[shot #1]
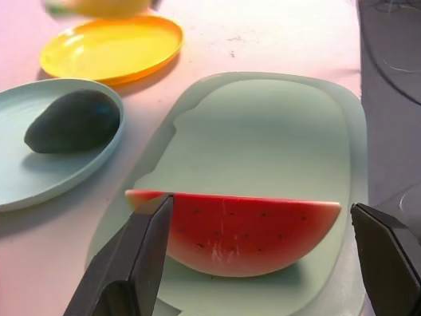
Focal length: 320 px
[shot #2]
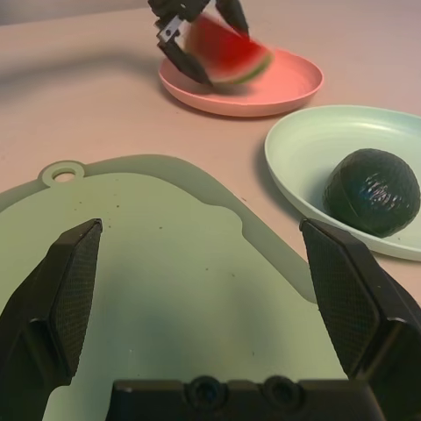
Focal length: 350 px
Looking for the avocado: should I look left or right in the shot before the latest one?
left
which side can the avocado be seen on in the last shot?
right
